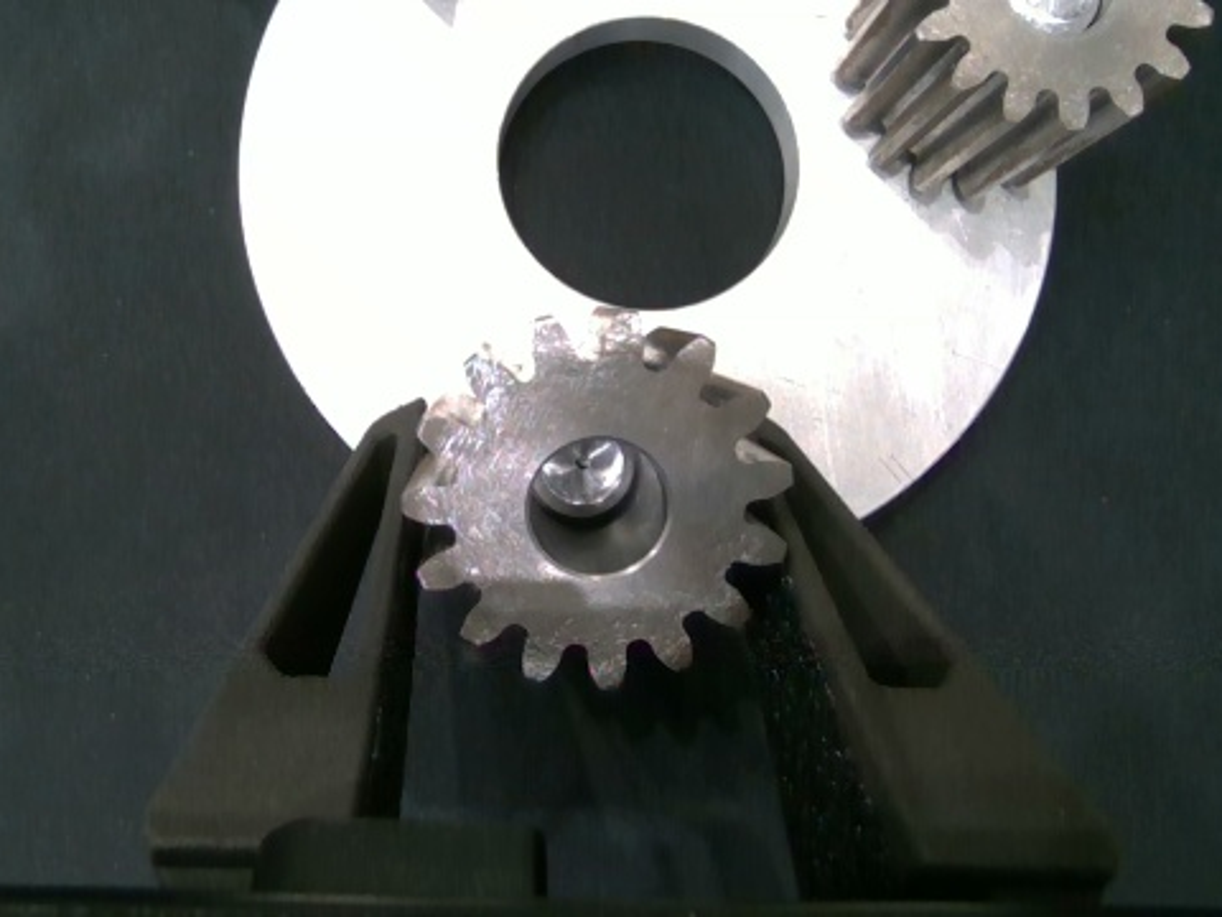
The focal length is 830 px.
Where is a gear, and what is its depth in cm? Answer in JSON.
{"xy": [635, 508], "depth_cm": 10.0}
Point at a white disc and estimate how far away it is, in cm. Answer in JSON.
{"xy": [871, 327], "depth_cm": 13.5}
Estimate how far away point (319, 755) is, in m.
0.069
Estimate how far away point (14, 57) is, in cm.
14.6
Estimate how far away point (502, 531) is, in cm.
9.1
